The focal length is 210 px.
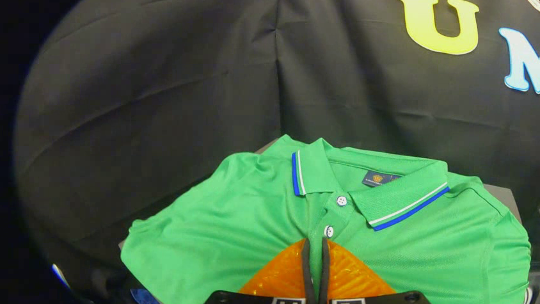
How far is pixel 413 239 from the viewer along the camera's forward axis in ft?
0.425

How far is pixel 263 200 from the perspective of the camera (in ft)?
0.720

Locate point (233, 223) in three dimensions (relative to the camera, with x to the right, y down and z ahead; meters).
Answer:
(-0.038, 0.078, 0.193)

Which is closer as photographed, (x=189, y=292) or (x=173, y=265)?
(x=189, y=292)

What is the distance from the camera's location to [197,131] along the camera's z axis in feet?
2.039

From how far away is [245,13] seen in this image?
55.7cm

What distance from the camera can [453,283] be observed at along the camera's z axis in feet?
0.249

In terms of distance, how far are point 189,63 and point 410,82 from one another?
73.5cm

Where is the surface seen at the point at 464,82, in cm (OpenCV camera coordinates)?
(65.1, -30.4, 45.6)

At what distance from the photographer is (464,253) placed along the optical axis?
0.309 ft

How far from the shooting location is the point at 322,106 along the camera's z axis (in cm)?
78.3

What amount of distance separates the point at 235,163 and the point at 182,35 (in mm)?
482

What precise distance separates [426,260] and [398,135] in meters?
0.720

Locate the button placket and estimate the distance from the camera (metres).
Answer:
(331, 218), 0.174 metres

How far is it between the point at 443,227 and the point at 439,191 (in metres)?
0.059

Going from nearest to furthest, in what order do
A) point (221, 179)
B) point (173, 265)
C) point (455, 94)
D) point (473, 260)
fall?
point (473, 260) < point (173, 265) < point (221, 179) < point (455, 94)

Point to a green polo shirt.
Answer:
[226, 234]

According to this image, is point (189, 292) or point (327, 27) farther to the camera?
point (327, 27)

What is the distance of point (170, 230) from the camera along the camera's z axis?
18.5 cm
